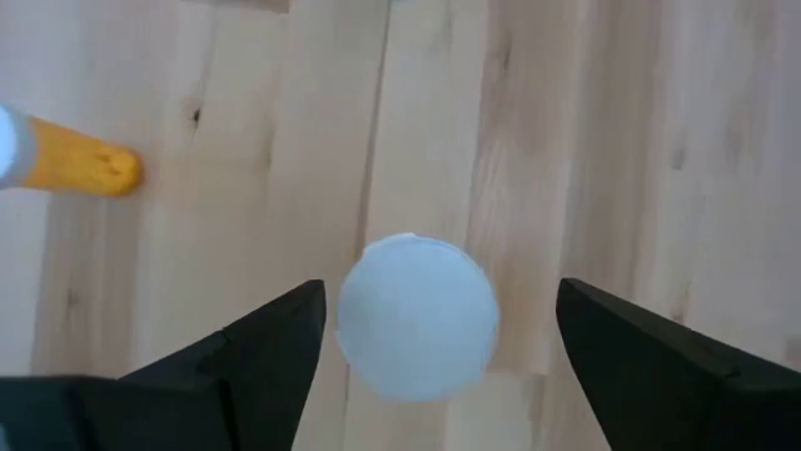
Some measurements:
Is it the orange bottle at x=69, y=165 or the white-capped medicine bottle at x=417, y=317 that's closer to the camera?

The white-capped medicine bottle is the nearer one.

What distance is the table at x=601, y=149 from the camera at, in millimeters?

Approximately 181 mm.

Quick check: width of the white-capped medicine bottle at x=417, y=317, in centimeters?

roughly 4.4 cm

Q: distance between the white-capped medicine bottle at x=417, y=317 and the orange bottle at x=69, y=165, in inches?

It's about 5.0 in.

